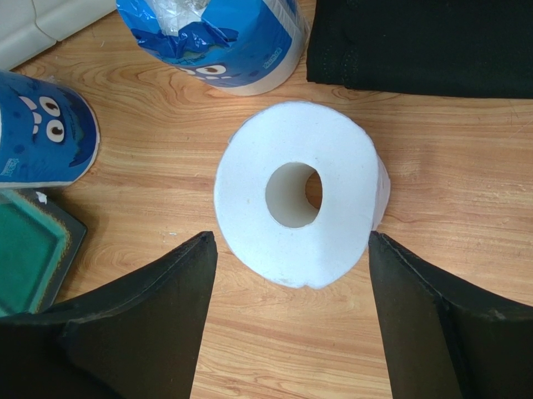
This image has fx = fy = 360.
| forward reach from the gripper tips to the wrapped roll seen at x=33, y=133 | 164 millimetres |
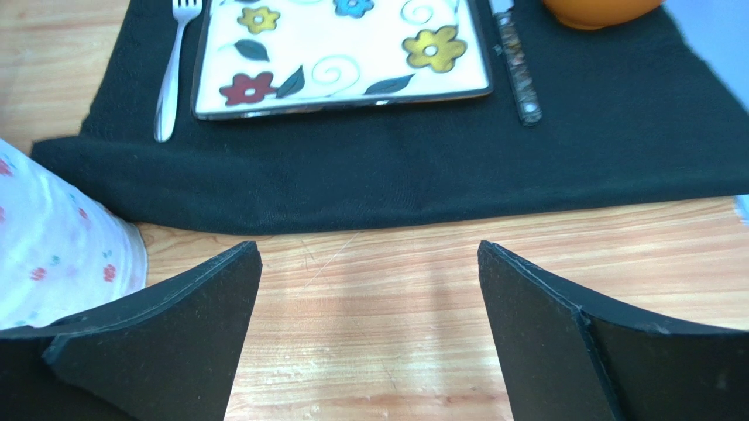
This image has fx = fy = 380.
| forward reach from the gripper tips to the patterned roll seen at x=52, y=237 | 13 millimetres |
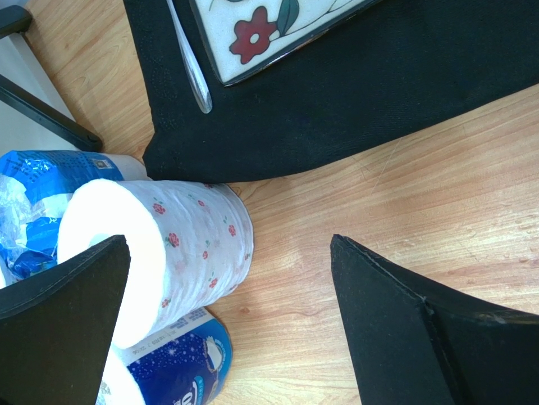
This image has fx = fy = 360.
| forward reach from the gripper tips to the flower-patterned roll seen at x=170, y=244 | 37 millimetres |
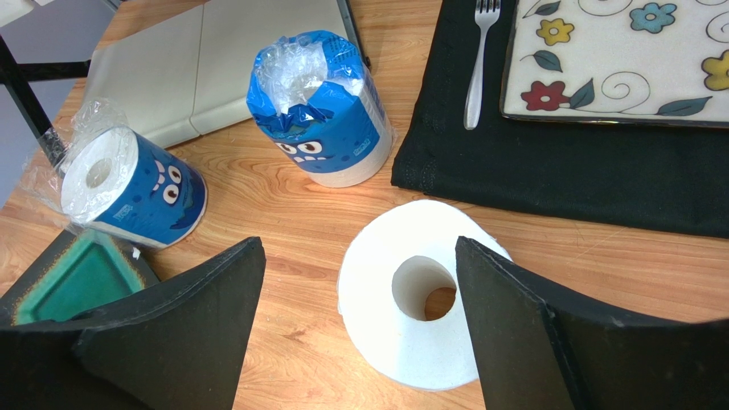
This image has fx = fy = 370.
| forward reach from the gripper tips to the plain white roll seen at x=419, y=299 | 35 millimetres |
